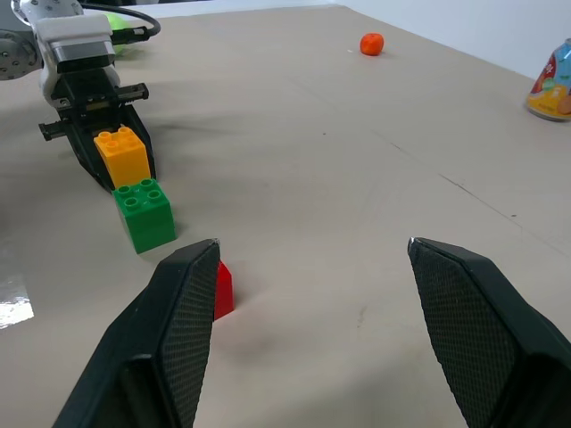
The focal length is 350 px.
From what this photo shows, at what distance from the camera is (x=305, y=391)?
0.181 meters

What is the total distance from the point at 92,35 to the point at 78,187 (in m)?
0.120

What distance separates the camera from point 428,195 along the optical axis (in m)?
0.319

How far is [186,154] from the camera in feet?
1.113

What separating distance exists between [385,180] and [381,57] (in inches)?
15.05

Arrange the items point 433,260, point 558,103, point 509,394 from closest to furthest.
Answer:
1. point 509,394
2. point 433,260
3. point 558,103

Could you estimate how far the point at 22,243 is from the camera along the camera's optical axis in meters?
0.245

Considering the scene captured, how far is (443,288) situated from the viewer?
83 millimetres

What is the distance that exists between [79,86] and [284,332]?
24.4cm

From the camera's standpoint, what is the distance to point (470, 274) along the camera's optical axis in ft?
0.239

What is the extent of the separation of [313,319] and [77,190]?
0.221 metres

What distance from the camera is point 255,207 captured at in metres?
0.290

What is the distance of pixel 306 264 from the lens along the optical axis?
0.815 ft

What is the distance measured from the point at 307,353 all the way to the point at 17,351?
0.158 meters

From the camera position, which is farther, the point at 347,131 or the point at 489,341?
the point at 347,131

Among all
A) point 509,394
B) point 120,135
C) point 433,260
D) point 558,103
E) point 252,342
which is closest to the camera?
point 509,394

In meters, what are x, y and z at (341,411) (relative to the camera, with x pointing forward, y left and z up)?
(0.173, -0.028, -0.097)

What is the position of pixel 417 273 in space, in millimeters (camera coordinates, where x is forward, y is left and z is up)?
(98, -37, -16)

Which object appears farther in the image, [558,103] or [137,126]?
[558,103]

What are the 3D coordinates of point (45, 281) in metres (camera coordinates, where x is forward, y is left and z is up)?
(0.224, 0.153, -0.043)

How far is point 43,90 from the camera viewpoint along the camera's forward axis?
11.16 inches

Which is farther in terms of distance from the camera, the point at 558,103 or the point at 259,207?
the point at 558,103
